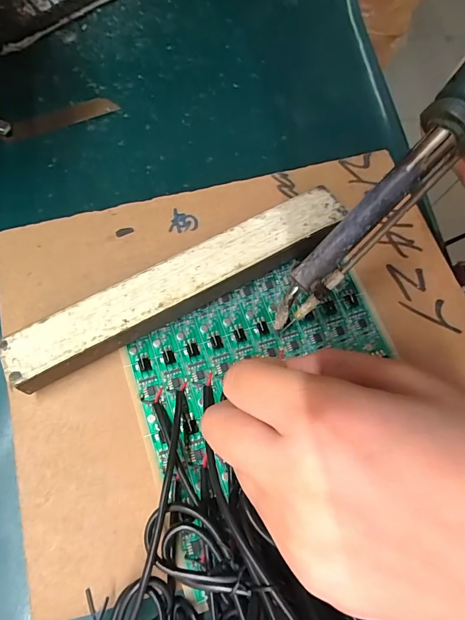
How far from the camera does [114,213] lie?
0.22 meters

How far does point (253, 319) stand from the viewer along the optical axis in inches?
8.06

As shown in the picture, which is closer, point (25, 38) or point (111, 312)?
point (111, 312)

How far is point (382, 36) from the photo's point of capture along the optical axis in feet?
3.33

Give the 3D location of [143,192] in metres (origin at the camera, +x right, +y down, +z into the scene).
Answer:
(-0.070, -0.086, 0.274)

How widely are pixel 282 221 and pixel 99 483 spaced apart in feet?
0.55

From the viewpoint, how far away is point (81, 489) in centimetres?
16.2

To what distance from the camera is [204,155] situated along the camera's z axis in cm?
29.3

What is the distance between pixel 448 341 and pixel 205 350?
0.13 m

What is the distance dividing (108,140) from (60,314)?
0.18 meters

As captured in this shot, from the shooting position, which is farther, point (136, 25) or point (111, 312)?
point (136, 25)

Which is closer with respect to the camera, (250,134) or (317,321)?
(317,321)

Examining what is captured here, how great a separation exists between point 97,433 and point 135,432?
19 millimetres

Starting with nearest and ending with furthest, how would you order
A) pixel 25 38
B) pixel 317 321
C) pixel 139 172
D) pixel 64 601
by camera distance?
pixel 64 601, pixel 317 321, pixel 139 172, pixel 25 38

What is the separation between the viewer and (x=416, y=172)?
166 mm

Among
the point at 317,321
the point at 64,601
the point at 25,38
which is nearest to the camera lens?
the point at 64,601

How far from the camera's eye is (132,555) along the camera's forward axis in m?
0.16

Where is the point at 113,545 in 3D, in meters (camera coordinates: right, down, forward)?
(-0.056, 0.111, 0.156)

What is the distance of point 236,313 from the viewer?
0.20 metres

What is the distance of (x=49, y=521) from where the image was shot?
0.511 ft

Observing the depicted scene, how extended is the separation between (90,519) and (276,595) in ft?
0.29

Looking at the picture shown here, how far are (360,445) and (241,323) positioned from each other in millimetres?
107

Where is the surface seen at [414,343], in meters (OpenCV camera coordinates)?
(0.097, 0.021, 0.211)
